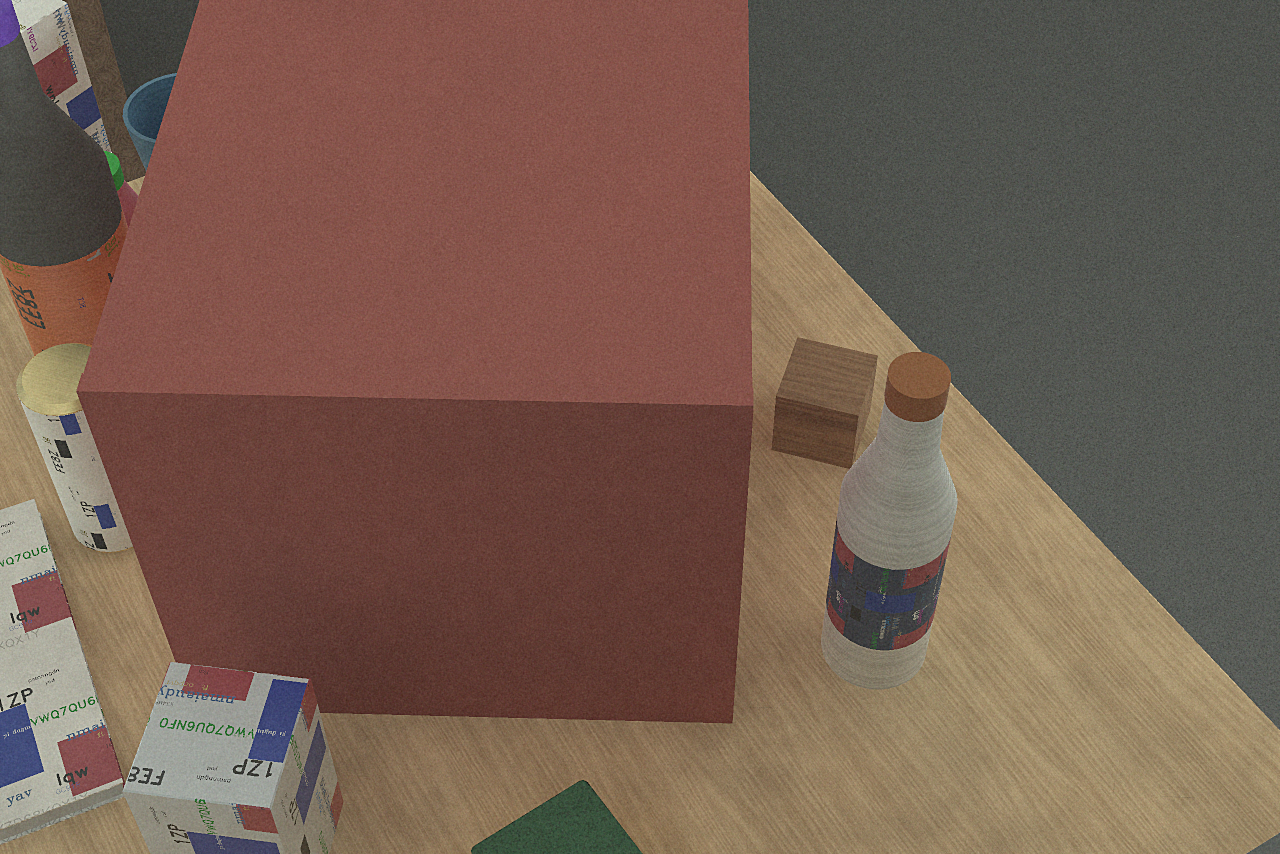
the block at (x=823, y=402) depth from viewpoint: 108 centimeters
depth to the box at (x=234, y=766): 84 centimeters
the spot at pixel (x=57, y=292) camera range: 104 centimeters
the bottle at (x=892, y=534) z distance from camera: 91 centimeters
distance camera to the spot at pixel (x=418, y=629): 94 centimeters
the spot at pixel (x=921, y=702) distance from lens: 101 centimeters
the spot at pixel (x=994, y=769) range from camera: 98 centimeters
